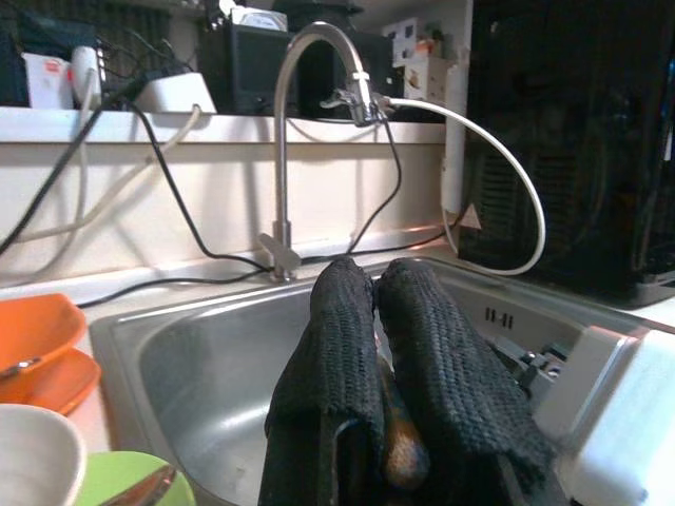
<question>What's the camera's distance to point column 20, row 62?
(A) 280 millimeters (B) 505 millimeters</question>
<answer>B</answer>
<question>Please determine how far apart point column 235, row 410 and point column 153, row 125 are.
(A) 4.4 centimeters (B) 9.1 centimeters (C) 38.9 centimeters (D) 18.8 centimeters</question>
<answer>C</answer>
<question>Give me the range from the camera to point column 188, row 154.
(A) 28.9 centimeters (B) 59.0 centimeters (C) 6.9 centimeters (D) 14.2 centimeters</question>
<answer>B</answer>
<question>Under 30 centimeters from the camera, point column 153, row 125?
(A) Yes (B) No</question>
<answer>B</answer>
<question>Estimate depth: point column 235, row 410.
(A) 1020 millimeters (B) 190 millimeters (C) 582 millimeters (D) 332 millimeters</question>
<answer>C</answer>
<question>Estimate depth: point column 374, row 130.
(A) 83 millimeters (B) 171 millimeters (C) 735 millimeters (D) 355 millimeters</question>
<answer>C</answer>
